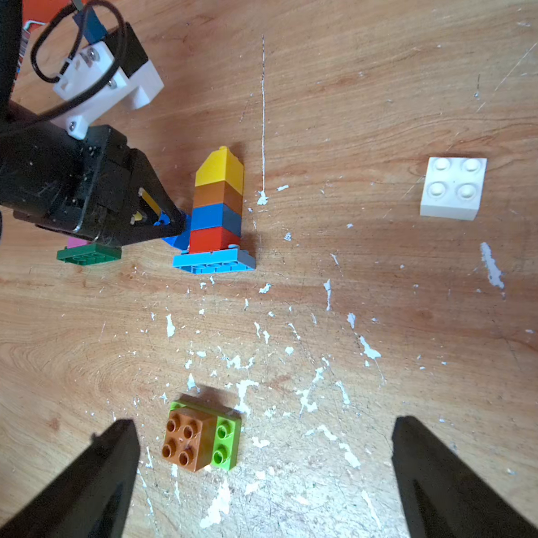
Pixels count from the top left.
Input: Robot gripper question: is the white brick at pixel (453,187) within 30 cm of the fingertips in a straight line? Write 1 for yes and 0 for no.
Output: 1
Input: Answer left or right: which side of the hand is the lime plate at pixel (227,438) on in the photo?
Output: Left.
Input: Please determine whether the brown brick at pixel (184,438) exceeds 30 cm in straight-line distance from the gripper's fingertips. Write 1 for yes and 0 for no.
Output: 0
